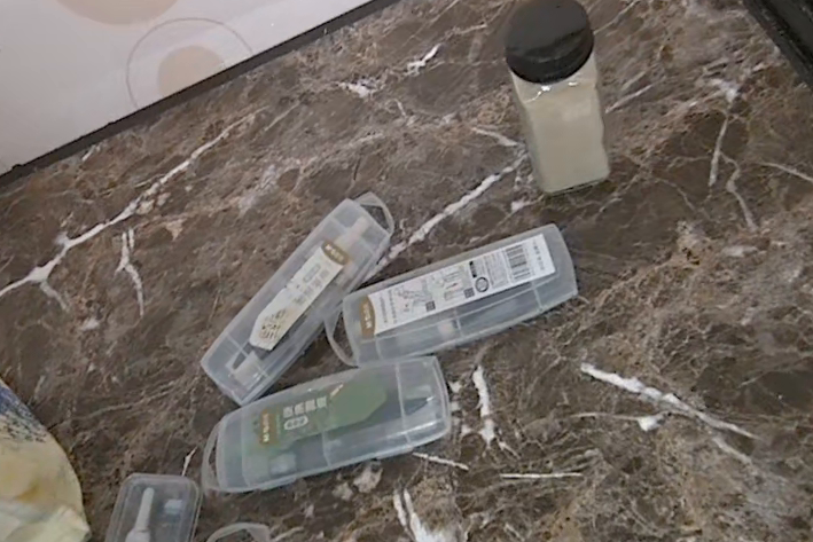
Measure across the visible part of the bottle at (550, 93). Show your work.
Real span ≈ 4.0 cm
Opposite edges: (517, 101), (598, 82)
Span in the image = √((598 − 517)² + (101 − 82)²) = 83 px
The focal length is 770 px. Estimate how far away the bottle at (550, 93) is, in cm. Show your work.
Distance = focal length × real span / span in the image = 770 × 4.0 / 83 = 37.1 cm
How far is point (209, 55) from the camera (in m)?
0.613
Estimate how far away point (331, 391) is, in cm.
41.0
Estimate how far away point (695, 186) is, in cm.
42.6
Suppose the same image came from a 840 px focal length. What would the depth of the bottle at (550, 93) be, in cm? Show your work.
Distance = focal length × real span / span in the image = 840 × 4.0 / 83 = 40.5 cm
